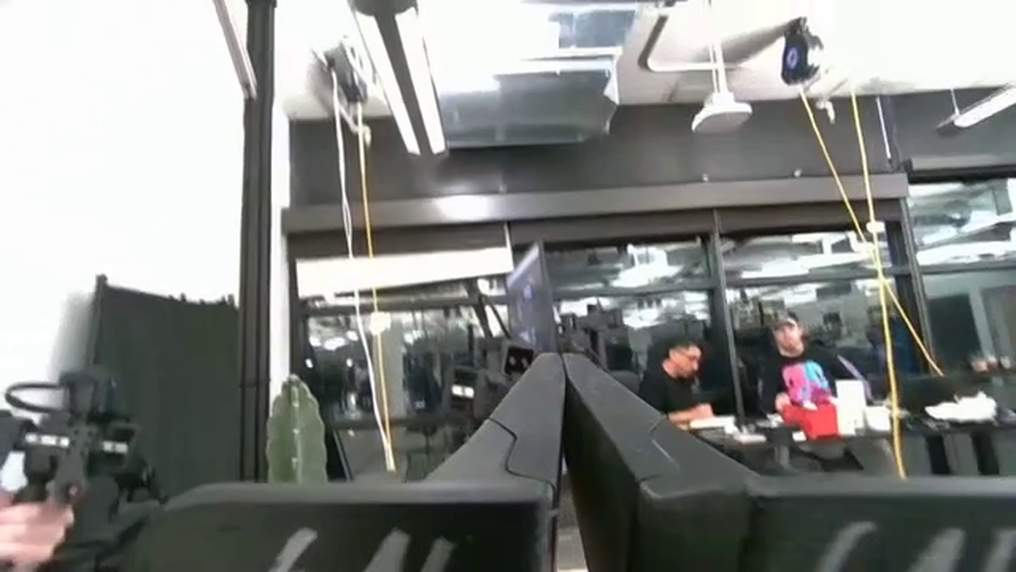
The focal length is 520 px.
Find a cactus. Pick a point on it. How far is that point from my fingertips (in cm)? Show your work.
Where the fingertips would meet: at (569, 376), depth: about 10.9 cm
Cactus: at (297, 455), depth: about 62.0 cm
Ahead = object depth - fingertip depth = 62.0 - 10.9 = 51.1 cm
Right of the fingertips: about -27.9 cm
Down from the fingertips: about 18.4 cm
Total distance = sqrt(ahead^2 + right^2 + down^2) = sqrt(51.1^2 + (-27.9)^2 + 18.4^2) = 61.1 cm
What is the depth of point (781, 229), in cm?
417.2
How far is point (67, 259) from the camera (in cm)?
264.7
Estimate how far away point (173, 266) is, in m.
3.23
